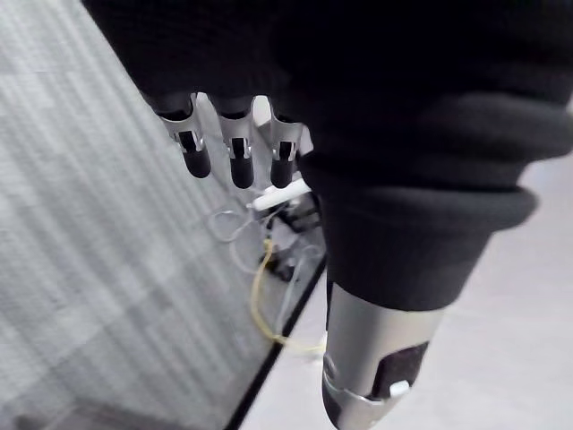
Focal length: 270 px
Q1. Let me check the distance from the surface at (528, 125) to the surface at (339, 378). (Unit: meters)
A1. approx 0.091 m

Q2. Let me check the distance from the surface at (435, 248) to the surface at (231, 146). (Unit: meters)
A2. approx 0.145 m

Q3. Let me check the distance from the surface at (378, 382) to the surface at (128, 69). (Unit: meters)
A3. approx 0.127 m

Q4. Please tell me whether the surface at (528, 125) or the surface at (339, 378) is farther from the camera.
A4. I'd go with the surface at (339, 378).

Q5. Would you say the surface at (378, 382) lies more than 0.04 m from where the camera is? (yes/no)
A5. Yes.

Q6. Camera-to-surface at (231, 146) range (meters)?
A6. It's 0.173 m away.

Q7. In this picture, how far from the camera is the surface at (128, 69) (meters)?
A7. That's 0.086 m.

Q8. Depth of the surface at (389, 402) from the viewer (meters)?
A8. That's 0.094 m.

